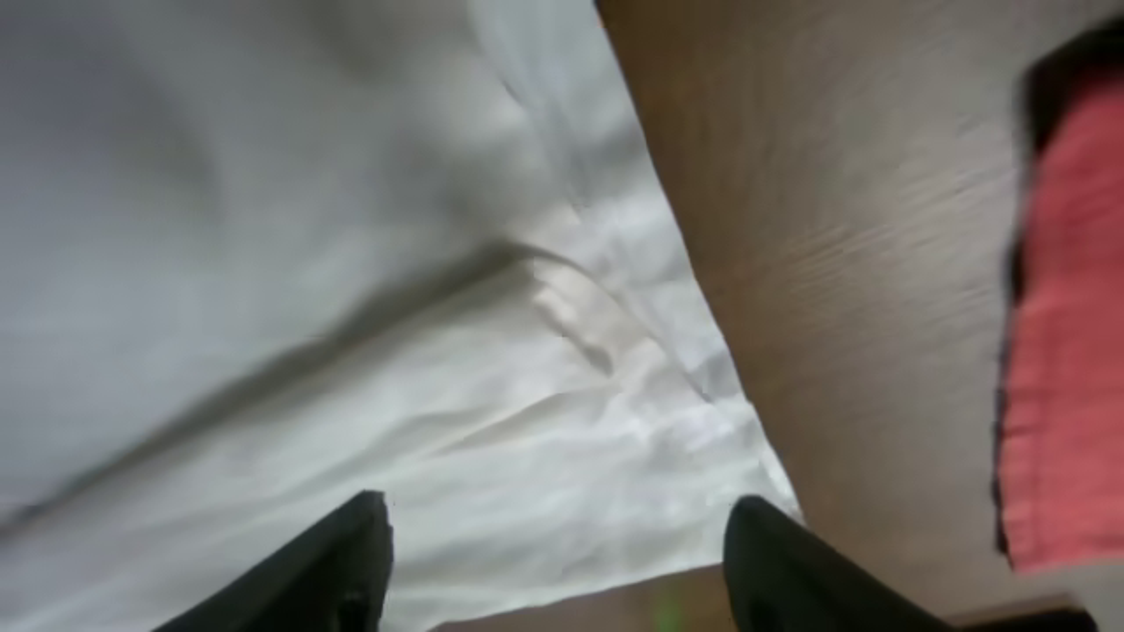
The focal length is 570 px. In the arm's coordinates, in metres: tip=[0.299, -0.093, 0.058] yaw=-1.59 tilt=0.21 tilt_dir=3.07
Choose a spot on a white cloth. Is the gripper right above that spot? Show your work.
White cloth: pixel (345, 271)
Where the gripper would land: (561, 291)
Gap right in the image ≈ -0.057 m
Gap up in the image ≈ 0.005 m
Image right, in the arm's axes = (cos(yaw), sin(yaw)) = (cos(-1.59), sin(-1.59)) = (-0.019, -1.000)
Image up, in the arm's axes = (-sin(yaw), cos(yaw)) = (1.000, -0.019)
Move = gap right × image right + gap up × image up = -0.057 × (-0.019, -1.000) + 0.005 × (1.000, -0.019) = (0.006, 0.057) m
Target = tip + move = (0.299, -0.093) + (0.006, 0.057) = (0.305, -0.036) m
Distance to move = √(0.006² + 0.057²) = 0.057 m
Lined up (within 0.02 m)? 0.057 ≥ 0.02, so no
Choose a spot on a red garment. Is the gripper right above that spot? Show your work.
Red garment: pixel (1063, 420)
Where the gripper would land: (561, 291)
Gap right in the image ≈ 0.153 m
Gap up in the image ≈ -0.044 m
Image right, in the arm's axes = (cos(yaw), sin(yaw)) = (cos(-1.59), sin(-1.59)) = (-0.019, -1.000)
Image up, in the arm's axes = (-sin(yaw), cos(yaw)) = (1.000, -0.019)
Move = gap right × image right + gap up × image up = 0.153 × (-0.019, -1.000) + (-0.044) × (1.000, -0.019) = (-0.047, -0.152) m
Target = tip + move = (0.299, -0.093) + (-0.047, -0.152) = (0.252, -0.245) m
Distance to move = √((-0.047)² + (-0.152)²) = 0.159 m
Lined up (within 0.02 m)? 0.159 ≥ 0.02, so no
